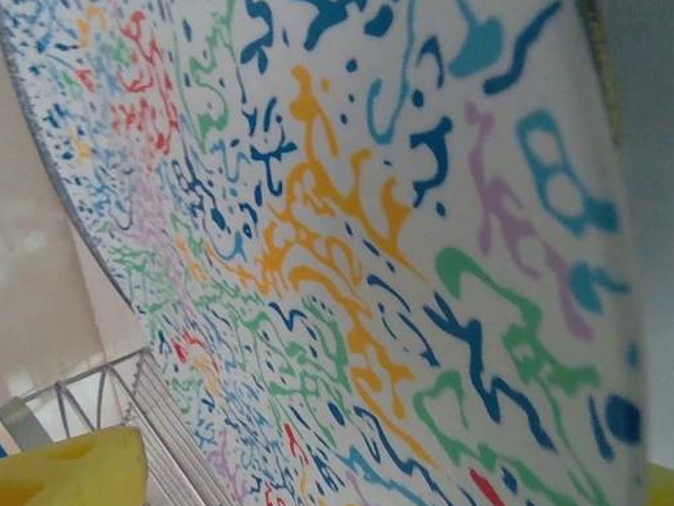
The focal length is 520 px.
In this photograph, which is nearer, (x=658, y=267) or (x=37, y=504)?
(x=37, y=504)

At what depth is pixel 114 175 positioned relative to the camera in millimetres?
223

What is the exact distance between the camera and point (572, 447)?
6.8cm

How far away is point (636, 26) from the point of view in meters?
0.097

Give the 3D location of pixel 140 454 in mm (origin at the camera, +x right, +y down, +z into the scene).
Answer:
(-36, 36, 90)

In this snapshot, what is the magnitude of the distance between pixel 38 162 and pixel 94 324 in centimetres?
20.9

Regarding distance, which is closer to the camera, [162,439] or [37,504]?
[37,504]

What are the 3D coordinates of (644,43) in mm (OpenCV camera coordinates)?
(56, -38, 97)

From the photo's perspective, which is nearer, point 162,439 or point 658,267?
point 658,267

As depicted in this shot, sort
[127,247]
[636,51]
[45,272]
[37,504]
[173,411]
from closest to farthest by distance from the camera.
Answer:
[37,504]
[636,51]
[127,247]
[173,411]
[45,272]

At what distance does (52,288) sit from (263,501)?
34.8cm

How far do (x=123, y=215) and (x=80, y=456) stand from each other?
6.89 inches

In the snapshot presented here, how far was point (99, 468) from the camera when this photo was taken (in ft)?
0.243

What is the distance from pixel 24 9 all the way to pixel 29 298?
0.304 metres

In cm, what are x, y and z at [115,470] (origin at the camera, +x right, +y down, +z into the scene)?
(-3.5, 3.4, 7.9)

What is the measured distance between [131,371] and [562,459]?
40.9cm

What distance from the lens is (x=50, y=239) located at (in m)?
0.419

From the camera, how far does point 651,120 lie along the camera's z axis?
0.102 metres

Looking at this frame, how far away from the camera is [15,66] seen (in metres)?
0.233

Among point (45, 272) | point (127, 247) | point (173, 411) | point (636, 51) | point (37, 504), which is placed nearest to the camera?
point (37, 504)

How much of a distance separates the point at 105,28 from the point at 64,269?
33.7 cm

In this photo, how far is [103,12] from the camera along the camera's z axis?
167mm

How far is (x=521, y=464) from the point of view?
0.251 ft
